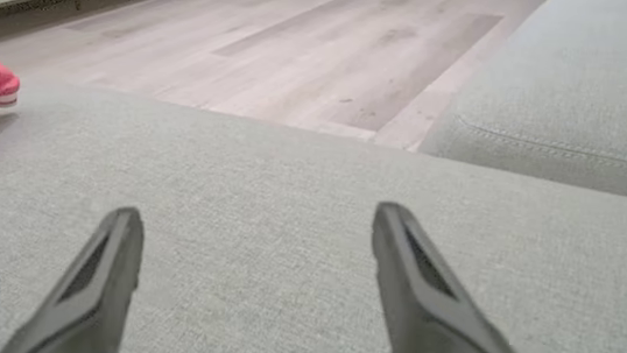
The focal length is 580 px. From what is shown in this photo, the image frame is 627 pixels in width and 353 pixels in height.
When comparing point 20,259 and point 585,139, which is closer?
point 20,259

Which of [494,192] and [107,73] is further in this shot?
[107,73]

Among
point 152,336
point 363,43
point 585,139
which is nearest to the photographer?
point 152,336

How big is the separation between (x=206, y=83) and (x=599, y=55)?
1.169 meters

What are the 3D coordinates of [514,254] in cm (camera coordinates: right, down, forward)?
(10.1, 4.0, 30.3)

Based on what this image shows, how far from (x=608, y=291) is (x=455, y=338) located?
0.233 meters

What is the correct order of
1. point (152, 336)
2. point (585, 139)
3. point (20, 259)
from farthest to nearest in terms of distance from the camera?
point (585, 139), point (20, 259), point (152, 336)

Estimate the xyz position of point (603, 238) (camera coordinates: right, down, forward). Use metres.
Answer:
(0.154, 0.033, 0.324)

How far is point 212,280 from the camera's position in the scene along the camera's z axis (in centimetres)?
27.6

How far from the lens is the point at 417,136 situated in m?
1.326

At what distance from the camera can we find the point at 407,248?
0.094 meters

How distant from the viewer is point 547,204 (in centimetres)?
35.9

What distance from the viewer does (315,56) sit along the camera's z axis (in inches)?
73.21

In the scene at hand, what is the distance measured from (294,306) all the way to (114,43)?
193.7 cm

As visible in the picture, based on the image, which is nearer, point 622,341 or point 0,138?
point 622,341

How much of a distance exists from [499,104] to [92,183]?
408mm

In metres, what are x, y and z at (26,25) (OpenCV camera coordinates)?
(-1.164, -0.617, 2.210)

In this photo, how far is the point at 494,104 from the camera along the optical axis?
0.595 m

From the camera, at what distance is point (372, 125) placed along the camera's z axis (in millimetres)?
1390

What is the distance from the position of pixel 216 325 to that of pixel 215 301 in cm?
1.7

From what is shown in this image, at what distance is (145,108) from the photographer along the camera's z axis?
0.508 meters

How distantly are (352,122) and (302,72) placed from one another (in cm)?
38.4

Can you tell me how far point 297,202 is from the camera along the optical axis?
0.345 meters
